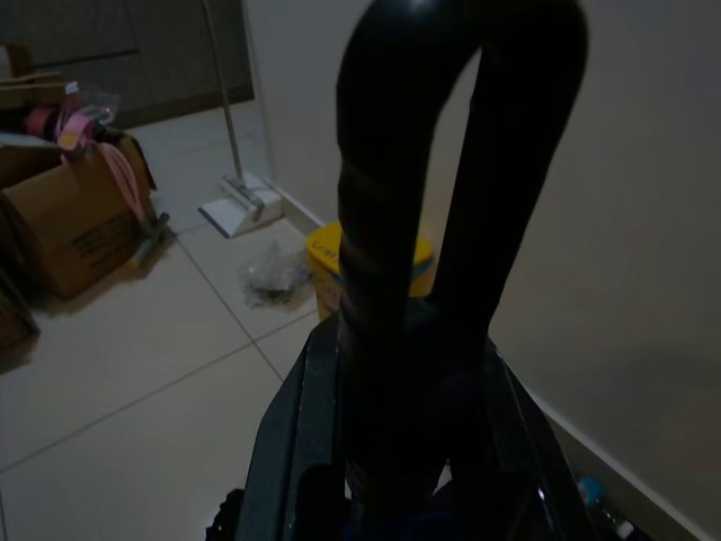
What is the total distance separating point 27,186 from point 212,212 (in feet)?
1.645

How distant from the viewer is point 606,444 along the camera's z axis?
751 millimetres

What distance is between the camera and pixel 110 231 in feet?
3.729

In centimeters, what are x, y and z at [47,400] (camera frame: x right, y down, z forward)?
(-64.1, 26.9, 91.3)

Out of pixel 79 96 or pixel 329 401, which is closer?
pixel 329 401

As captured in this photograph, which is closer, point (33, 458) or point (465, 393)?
point (465, 393)

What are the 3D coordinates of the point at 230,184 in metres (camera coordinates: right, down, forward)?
(-0.404, -0.264, 1.395)

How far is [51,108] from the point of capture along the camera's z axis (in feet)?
3.615

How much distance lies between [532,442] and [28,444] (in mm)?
1069

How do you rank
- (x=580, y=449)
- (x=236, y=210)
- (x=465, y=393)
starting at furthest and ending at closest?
(x=236, y=210), (x=580, y=449), (x=465, y=393)

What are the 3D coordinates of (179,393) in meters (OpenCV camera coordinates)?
(-0.376, 0.259, 0.931)

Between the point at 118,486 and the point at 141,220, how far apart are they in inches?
25.58

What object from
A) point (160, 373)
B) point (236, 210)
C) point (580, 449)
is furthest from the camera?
point (236, 210)

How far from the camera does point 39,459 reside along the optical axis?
834 millimetres

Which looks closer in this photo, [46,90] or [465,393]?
[465,393]

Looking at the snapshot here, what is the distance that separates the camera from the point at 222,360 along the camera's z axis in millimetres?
998

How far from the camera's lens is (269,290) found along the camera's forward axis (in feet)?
3.616

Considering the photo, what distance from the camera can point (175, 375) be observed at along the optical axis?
0.962m

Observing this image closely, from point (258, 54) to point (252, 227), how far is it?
46.8 cm

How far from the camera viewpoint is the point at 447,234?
0.071 metres

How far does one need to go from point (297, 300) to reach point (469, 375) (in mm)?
1084

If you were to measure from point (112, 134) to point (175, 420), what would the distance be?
72.9 centimetres

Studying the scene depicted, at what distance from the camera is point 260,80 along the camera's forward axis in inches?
46.82
